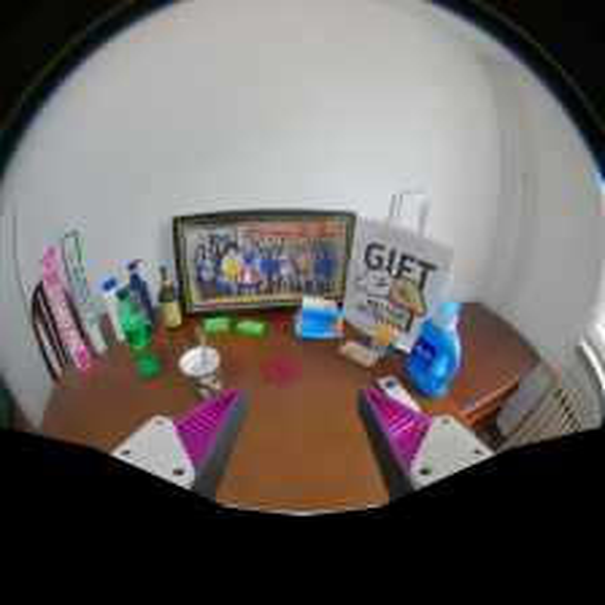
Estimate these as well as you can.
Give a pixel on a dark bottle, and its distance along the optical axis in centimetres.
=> (171, 298), 66.0 centimeters
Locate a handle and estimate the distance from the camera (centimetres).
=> (452, 357), 44.9 centimeters
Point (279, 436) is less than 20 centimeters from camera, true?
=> Nope
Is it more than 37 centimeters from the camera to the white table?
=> I can't spot any white table.
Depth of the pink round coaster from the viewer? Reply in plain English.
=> The estimated depth of the pink round coaster from the camera is 57.9 centimeters.
